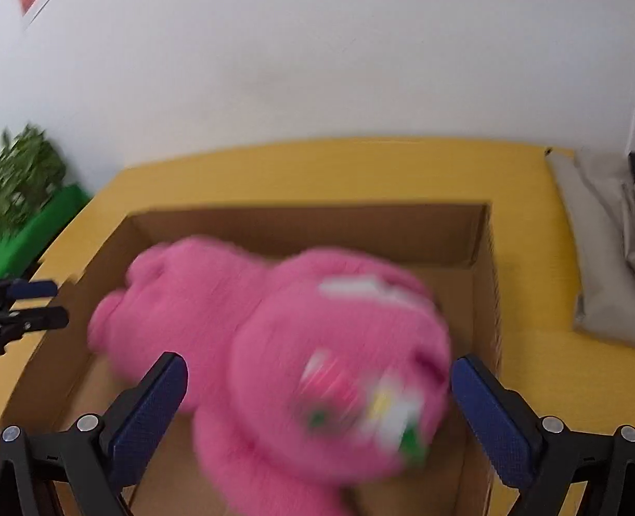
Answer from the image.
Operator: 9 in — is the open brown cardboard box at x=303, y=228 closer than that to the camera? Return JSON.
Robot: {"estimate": false}
